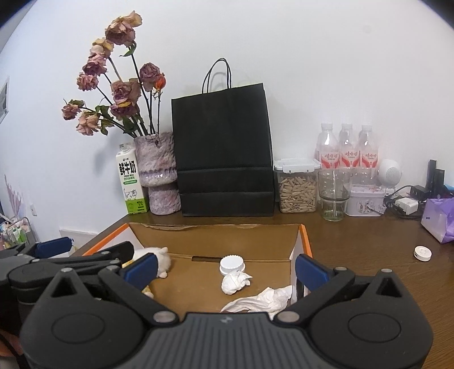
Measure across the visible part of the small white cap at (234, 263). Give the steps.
True span: about 3.9 cm
Edge pixels: (219, 267), (243, 261)
Span in pixels = sqrt((243 - 219)^2 + (267 - 261)^2) = 25 px
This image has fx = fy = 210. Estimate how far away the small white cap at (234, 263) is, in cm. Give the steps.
Distance from the camera = focal length * true span / span in pixels = 210 * 3.9 / 25 = 32.8 cm
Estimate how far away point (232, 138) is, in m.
0.50
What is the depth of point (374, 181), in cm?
50.2
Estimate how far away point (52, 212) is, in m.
1.01
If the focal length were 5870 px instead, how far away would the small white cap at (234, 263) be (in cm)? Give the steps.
Distance from the camera = focal length * true span / span in pixels = 5870 * 3.9 / 25 = 915.7 cm
